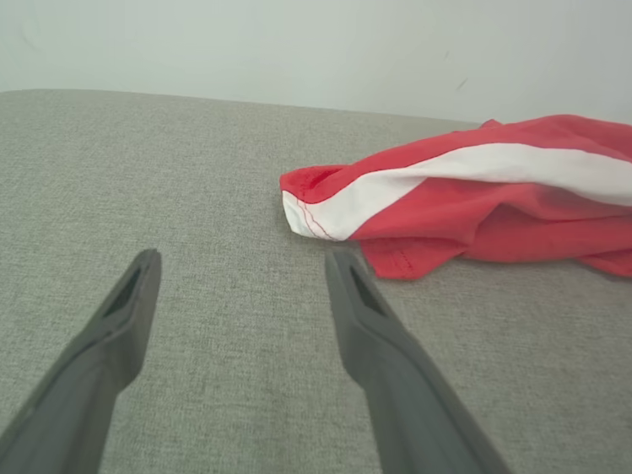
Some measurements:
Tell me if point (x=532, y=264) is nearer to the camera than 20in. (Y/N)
Y
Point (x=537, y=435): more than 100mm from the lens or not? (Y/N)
Y
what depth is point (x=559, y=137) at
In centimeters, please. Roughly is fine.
24cm or so.
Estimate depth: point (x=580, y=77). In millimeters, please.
About 608mm.
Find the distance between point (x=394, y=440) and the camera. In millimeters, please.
Depth: 72mm.
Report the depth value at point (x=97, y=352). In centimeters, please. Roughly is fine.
Somewhere near 7cm.
